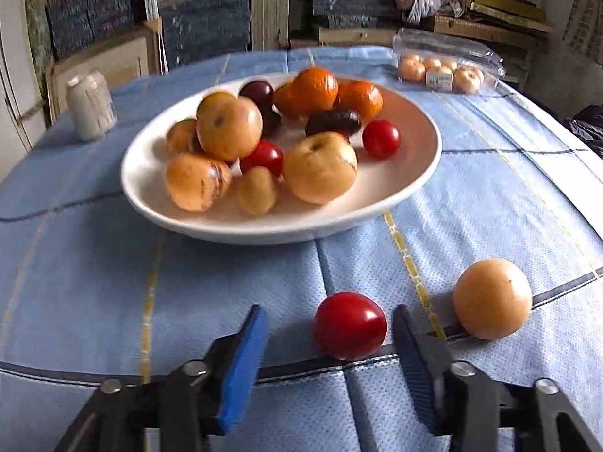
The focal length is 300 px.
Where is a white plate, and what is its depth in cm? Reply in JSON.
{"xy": [383, 184], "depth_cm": 20.8}
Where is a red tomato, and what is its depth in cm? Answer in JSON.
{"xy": [351, 326], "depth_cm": 12.0}
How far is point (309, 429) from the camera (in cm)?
11.2
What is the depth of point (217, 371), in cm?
7.4
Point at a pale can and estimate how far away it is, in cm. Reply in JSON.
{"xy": [90, 101], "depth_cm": 26.0}
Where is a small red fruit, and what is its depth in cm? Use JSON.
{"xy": [268, 155], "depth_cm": 18.8}
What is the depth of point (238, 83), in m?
0.296
